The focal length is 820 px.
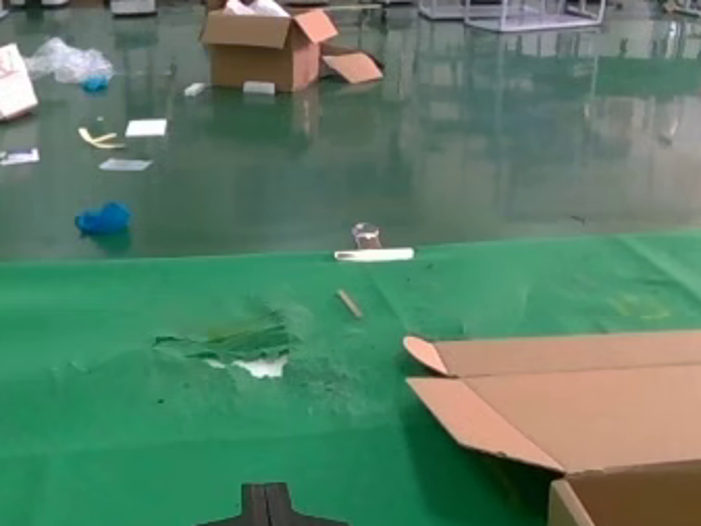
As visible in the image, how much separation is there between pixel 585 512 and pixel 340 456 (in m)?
0.15

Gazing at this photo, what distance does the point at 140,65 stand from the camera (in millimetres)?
4555

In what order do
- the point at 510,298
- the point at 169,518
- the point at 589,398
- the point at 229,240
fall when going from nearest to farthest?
the point at 169,518 → the point at 589,398 → the point at 510,298 → the point at 229,240

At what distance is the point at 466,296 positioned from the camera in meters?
0.70

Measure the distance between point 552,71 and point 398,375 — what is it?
4.28m

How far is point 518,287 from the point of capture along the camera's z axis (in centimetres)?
72.2

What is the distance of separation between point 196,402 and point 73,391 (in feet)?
0.28

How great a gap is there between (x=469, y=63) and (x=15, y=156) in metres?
2.63

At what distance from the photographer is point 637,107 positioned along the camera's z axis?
3985 mm

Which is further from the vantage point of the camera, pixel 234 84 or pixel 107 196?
pixel 234 84

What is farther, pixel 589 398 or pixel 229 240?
pixel 229 240

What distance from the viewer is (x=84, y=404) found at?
522 mm

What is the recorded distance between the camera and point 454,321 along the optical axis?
25.96 inches

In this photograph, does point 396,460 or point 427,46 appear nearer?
point 396,460

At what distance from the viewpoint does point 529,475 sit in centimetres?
48.1

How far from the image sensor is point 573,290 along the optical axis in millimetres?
723

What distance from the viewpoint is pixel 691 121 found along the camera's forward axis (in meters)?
3.81

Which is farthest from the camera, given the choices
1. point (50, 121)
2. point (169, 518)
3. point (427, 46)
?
point (427, 46)

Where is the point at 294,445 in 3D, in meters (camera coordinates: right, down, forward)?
(-0.035, 0.109, 0.498)

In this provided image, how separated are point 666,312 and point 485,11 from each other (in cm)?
524.4

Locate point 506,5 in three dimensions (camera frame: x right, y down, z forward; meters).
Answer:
(0.999, -1.675, 5.374)

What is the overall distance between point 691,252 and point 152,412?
1.763 feet

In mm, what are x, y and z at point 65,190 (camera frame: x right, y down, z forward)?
(-1061, -270, 2929)
